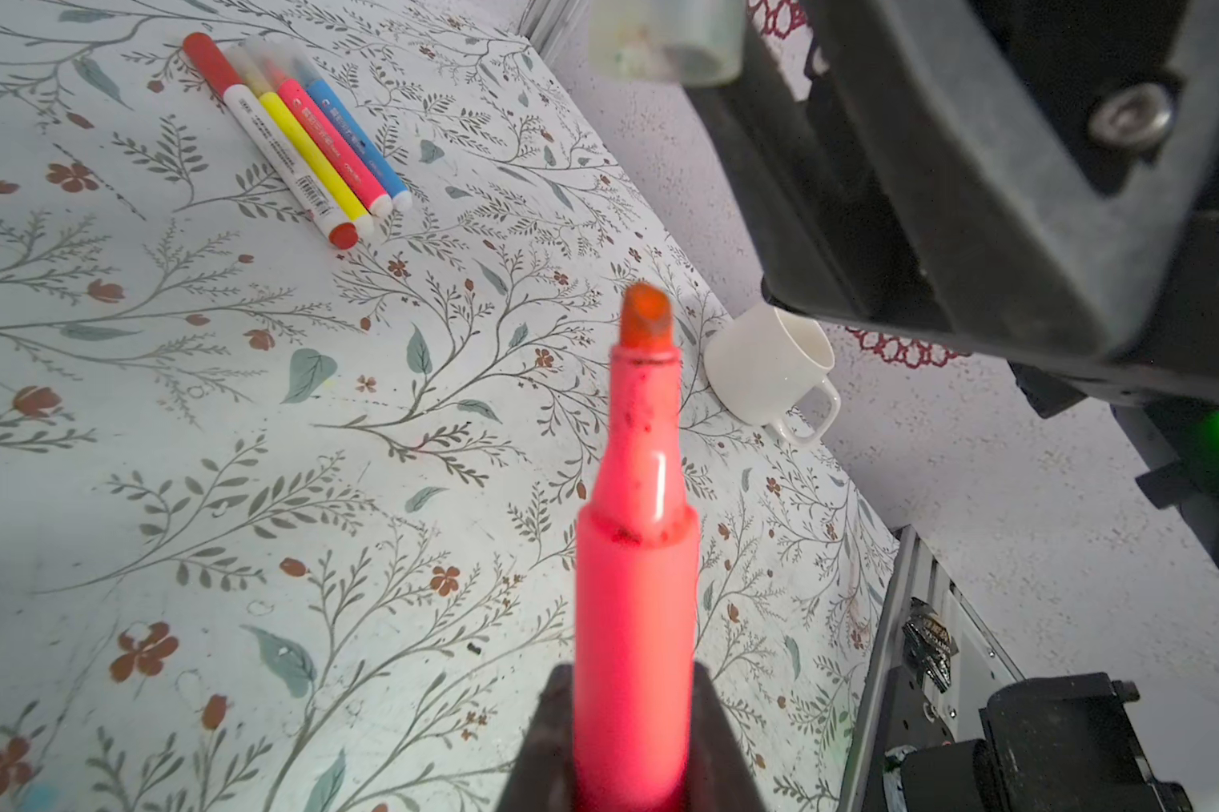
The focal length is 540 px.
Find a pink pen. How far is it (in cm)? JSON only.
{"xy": [360, 178], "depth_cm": 33.7}
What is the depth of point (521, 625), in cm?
26.4
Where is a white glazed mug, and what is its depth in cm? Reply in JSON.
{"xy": [770, 351], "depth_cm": 46.0}
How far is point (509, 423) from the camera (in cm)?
32.8
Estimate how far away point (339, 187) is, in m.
0.321
